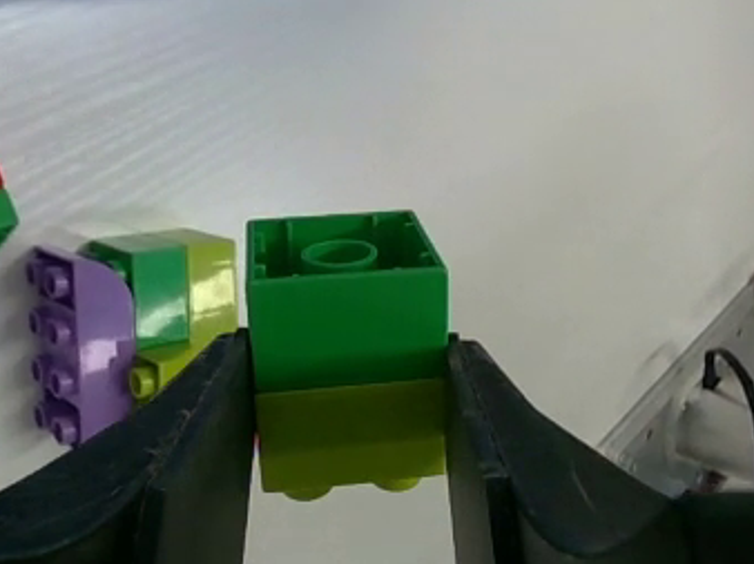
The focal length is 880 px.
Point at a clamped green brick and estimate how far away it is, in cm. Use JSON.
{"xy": [349, 310], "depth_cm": 13.9}
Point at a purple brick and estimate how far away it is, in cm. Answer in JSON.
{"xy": [81, 319], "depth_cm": 26.6}
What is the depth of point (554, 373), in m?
0.49
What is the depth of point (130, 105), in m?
0.30
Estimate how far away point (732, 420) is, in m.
0.55
